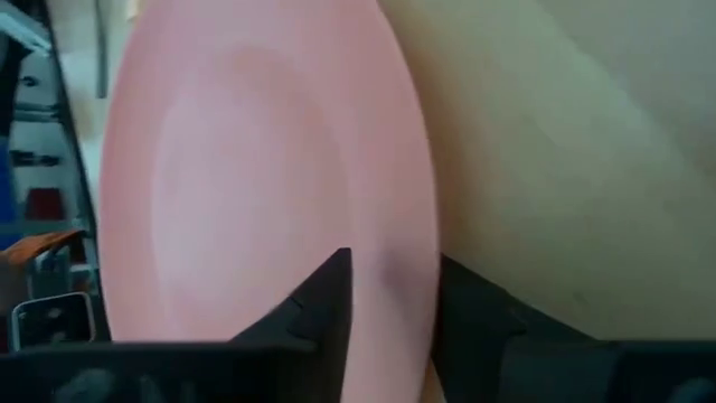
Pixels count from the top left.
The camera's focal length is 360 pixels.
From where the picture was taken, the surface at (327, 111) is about one hundred twenty-nine millimetres away.
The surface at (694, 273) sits sixty-three millimetres from the camera.
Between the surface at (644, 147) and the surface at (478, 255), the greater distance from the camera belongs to the surface at (478, 255).
